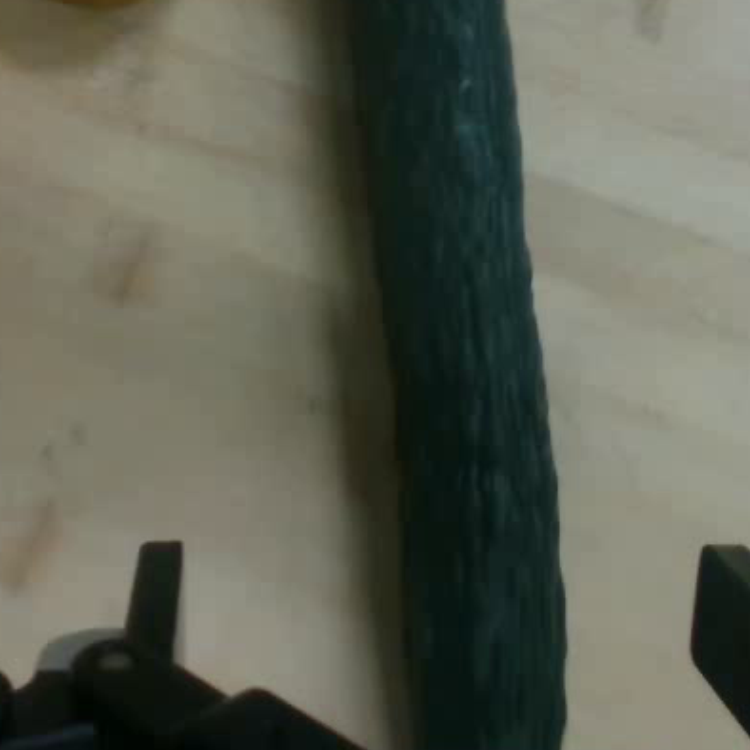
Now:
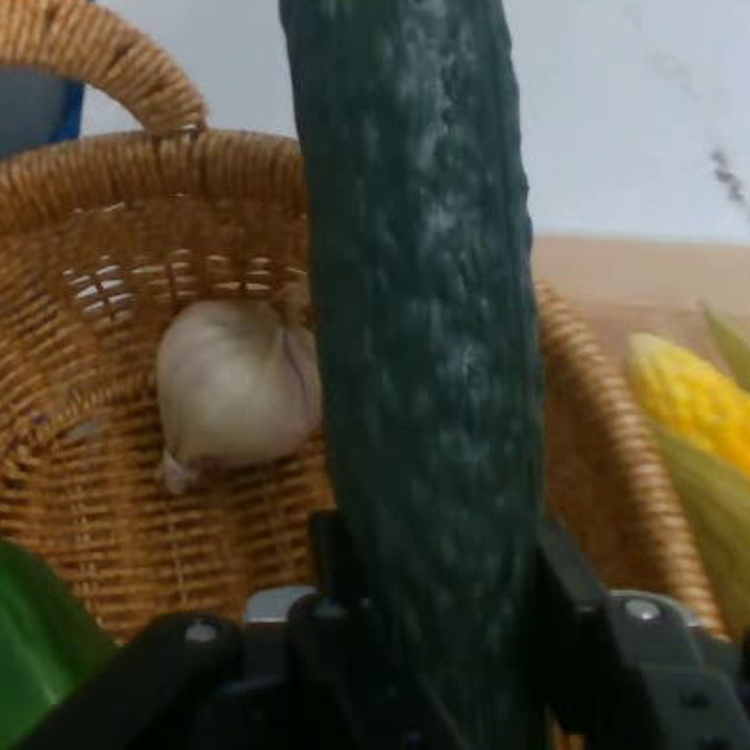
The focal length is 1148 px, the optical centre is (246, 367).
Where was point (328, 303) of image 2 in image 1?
moved
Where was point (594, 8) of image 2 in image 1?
out of view
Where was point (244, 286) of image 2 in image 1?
out of view
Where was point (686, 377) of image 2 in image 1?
out of view
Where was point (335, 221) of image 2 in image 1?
moved
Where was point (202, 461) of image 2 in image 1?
out of view
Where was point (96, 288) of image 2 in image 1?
out of view
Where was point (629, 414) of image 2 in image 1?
out of view
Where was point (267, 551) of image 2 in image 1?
out of view
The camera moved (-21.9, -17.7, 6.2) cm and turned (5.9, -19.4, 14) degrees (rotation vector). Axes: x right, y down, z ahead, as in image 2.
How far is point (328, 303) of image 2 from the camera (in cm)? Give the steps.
In image 1: it moved, so can't triangulate
Estimated depth ≈ 14.9 cm
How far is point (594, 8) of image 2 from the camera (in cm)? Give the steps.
In image 1: out of view, so can't triangulate
Estimated depth ≈ 38.0 cm
